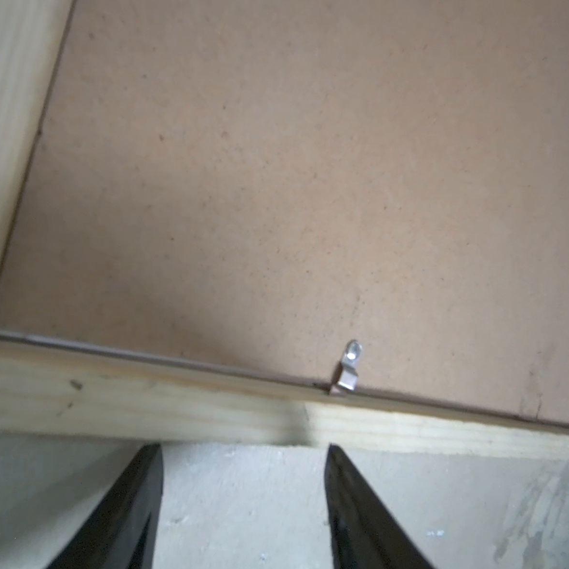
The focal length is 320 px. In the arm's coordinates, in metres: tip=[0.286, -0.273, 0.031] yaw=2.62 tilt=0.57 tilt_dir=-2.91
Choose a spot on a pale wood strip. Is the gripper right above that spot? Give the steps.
Pale wood strip: at (197, 405)
Spot straight below the gripper: (231, 454)
Error right in the image ≈ -0.011 m
Error up in the image ≈ 0.018 m
Image right, in the arm's axes = (cos(yaw), sin(yaw)) = (cos(2.62), sin(2.62)) = (-0.867, 0.498)
Image up, in the arm's axes = (-sin(yaw), cos(yaw)) = (-0.498, -0.867)
Move = error right × image right + error up × image up = -0.011 × (-0.867, 0.498) + 0.018 × (-0.498, -0.867) = (0.001, -0.021) m
Target = tip + move = (0.286, -0.273) + (0.001, -0.021) = (0.287, -0.294) m
Distance to move = √(0.001² + (-0.021)²) = 0.021 m
Lined up (within 0.02 m)? 0.021 ≥ 0.02, so no
